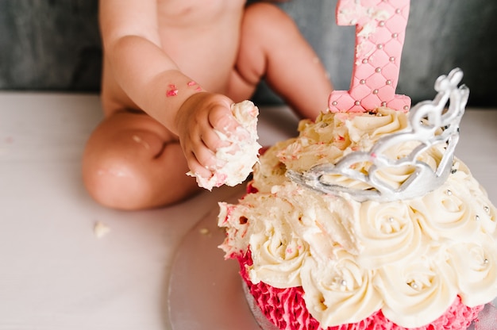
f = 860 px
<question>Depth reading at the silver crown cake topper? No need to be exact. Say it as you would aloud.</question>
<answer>Fifty-five centimetres.</answer>
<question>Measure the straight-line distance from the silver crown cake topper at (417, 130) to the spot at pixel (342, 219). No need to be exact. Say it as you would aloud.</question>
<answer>Eight centimetres.</answer>
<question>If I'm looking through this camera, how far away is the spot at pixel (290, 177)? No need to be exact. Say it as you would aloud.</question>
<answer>Sixty-one centimetres.</answer>
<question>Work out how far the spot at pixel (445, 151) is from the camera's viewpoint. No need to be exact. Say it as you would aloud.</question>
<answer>Fifty-nine centimetres.</answer>
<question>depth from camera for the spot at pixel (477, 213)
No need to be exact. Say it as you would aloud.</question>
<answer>Sixty centimetres.</answer>
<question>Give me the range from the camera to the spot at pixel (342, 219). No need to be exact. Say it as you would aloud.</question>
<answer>Fifty-eight centimetres.</answer>
